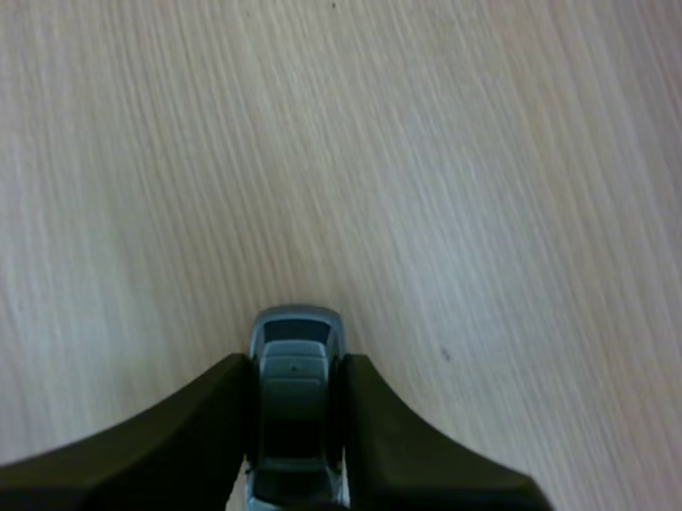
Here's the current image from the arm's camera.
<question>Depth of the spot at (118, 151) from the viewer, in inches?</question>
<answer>4.6 inches</answer>
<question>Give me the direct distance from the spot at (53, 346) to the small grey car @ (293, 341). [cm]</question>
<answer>7.1 centimeters</answer>
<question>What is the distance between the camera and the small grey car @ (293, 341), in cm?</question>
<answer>10.4 centimeters</answer>
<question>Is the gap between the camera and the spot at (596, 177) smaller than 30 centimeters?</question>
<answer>yes</answer>
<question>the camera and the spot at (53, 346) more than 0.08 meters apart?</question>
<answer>yes</answer>
